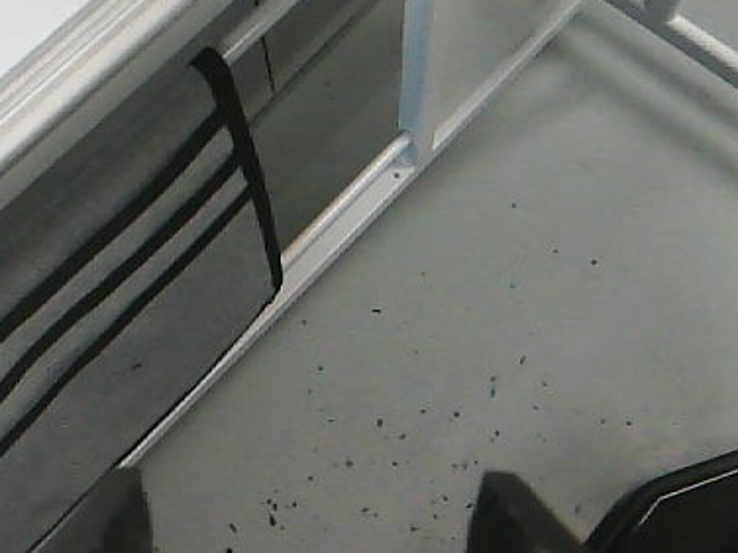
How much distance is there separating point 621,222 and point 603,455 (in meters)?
0.27

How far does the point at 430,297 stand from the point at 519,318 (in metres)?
0.10

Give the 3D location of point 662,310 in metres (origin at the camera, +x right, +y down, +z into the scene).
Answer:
(0.319, 0.037, 1.083)

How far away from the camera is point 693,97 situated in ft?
3.84

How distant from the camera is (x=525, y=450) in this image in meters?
1.03

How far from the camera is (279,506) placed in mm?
1008

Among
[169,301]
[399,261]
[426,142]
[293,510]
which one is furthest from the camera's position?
[399,261]

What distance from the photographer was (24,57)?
0.861 feet

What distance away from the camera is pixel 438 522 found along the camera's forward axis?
1005 mm

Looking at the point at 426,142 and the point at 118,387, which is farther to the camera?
the point at 426,142

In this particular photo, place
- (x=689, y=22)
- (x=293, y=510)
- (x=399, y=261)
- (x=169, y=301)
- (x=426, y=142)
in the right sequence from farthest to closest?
(x=689, y=22), (x=399, y=261), (x=293, y=510), (x=426, y=142), (x=169, y=301)

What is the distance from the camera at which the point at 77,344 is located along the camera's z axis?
443mm

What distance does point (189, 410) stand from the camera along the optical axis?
3.406 feet

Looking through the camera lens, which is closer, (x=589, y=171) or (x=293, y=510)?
(x=293, y=510)

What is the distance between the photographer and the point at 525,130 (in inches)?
45.60

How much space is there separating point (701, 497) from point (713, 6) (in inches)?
24.42

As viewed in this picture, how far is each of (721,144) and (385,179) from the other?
1.978 feet

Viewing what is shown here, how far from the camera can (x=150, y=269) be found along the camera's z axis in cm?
45.4

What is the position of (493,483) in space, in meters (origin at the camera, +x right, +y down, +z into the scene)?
(0.014, 0.023, 0.108)

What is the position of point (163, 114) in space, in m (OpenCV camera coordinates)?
(-0.082, -0.065, 0.384)

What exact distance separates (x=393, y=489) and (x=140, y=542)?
933 mm

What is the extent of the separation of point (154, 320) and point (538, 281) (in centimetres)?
66.7

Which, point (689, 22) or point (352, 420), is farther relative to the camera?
point (689, 22)
